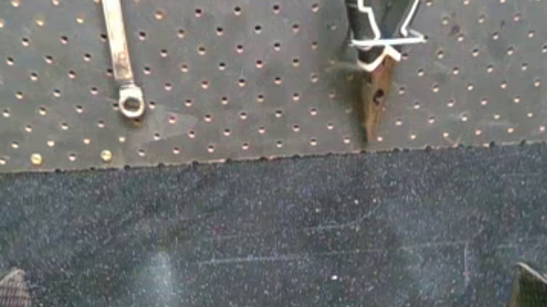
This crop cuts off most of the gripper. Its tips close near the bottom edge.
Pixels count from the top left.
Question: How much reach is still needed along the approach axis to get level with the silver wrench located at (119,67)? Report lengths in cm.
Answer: around 24.1 centimetres

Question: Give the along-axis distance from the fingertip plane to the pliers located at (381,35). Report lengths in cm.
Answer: around 23.8 centimetres

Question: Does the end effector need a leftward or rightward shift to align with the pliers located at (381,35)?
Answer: right

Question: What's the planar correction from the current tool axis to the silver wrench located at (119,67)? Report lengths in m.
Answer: left: 0.110 metres, down: 0.049 metres

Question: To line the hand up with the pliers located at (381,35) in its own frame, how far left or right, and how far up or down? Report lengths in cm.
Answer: right: 6.3 centimetres, down: 2.2 centimetres

